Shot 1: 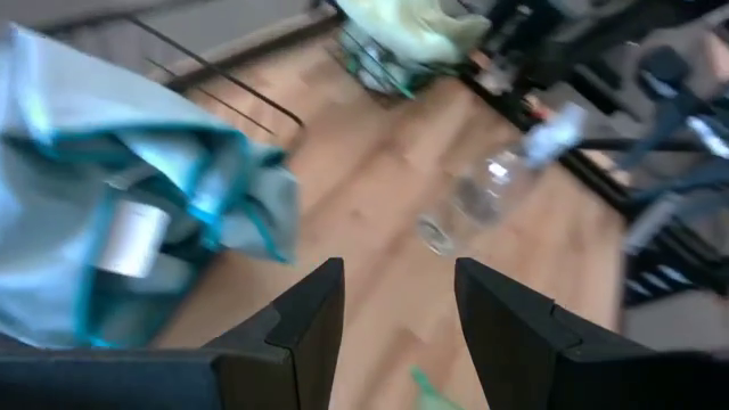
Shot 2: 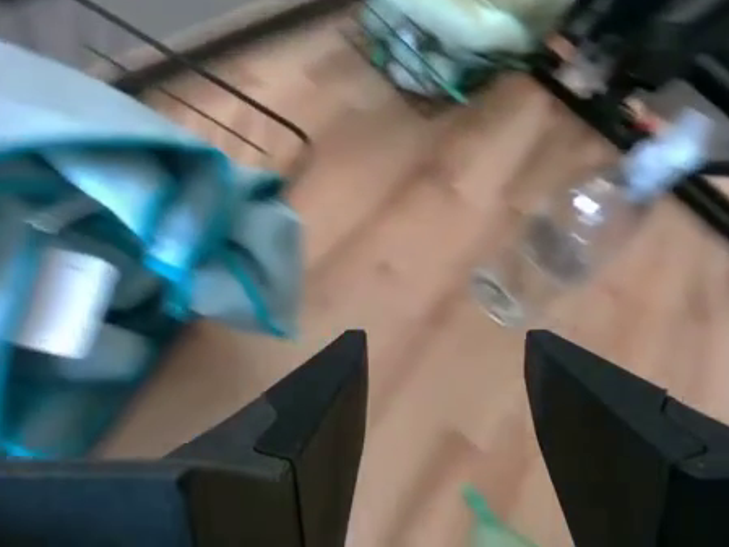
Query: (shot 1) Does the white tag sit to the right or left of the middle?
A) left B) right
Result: A) left
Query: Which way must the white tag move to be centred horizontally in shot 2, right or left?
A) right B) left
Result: A) right
